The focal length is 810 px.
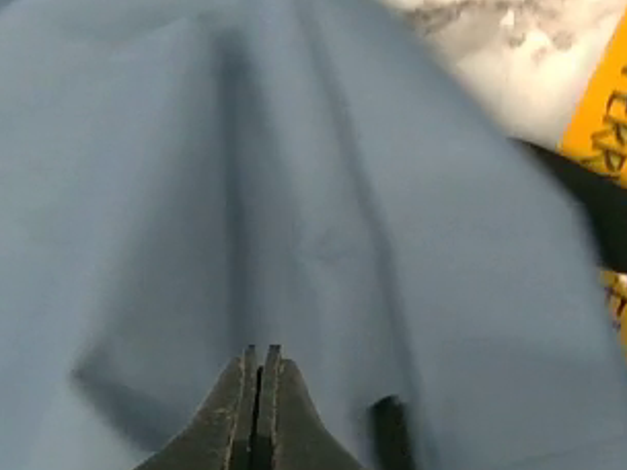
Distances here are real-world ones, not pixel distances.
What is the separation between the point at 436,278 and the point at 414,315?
0.011 metres

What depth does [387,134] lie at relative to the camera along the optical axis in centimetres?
21.3

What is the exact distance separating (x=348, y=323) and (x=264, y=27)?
0.093 m

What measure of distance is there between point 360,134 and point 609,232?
0.078 meters

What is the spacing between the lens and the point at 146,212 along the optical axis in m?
0.242

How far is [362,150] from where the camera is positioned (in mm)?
213

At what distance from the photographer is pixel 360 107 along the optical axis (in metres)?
0.218

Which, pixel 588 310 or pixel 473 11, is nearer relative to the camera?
pixel 588 310

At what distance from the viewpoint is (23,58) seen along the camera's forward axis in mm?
290

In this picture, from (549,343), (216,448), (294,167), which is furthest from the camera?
(294,167)

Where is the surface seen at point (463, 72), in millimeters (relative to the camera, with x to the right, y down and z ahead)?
(51, -55, 277)

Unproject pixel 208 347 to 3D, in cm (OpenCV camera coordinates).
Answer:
(-3.1, 3.3, 23.6)

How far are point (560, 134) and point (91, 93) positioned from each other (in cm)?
15.6

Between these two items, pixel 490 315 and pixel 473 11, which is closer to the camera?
pixel 490 315

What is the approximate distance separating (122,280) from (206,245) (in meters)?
0.027

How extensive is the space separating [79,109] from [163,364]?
0.097m

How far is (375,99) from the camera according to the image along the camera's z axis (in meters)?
0.218

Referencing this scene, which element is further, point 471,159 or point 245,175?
point 245,175

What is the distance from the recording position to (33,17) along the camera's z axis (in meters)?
0.291

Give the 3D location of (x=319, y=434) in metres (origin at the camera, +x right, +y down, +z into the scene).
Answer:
(0.001, 0.026, 0.105)

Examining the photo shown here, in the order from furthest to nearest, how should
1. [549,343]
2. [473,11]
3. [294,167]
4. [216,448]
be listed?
[473,11], [294,167], [549,343], [216,448]

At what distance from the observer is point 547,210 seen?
19.8cm

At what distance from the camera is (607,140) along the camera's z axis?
9.22 inches
